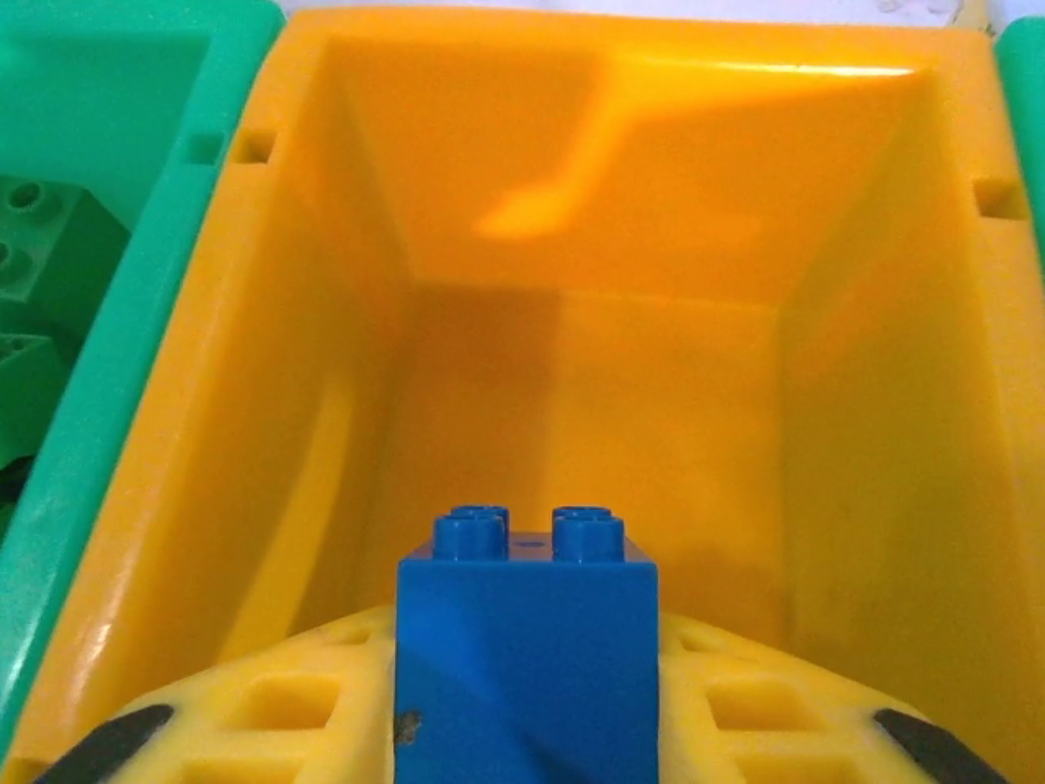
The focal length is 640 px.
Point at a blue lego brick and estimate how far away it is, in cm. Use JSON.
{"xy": [526, 629], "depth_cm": 7.4}
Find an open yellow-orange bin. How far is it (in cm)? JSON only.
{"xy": [864, 409], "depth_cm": 11.7}
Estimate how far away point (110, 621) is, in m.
0.074
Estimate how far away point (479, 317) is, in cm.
17.2
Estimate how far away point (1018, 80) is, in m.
0.098
